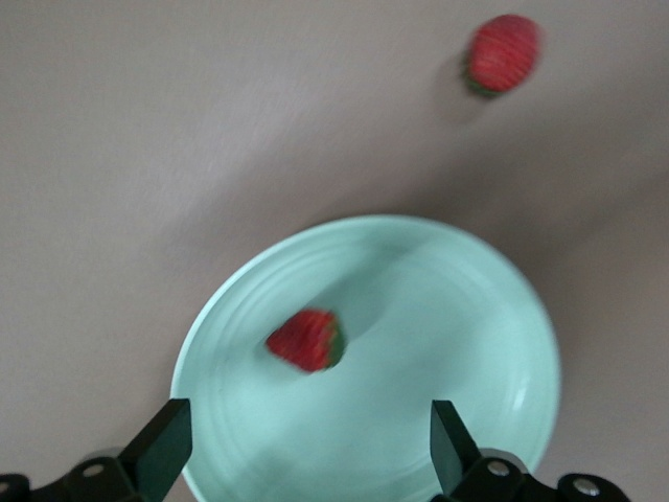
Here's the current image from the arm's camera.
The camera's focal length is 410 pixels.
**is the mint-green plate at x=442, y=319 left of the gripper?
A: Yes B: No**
B

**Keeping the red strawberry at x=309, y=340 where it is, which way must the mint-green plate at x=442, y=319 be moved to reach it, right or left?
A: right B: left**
B

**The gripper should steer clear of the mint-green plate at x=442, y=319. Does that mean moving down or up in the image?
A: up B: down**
B

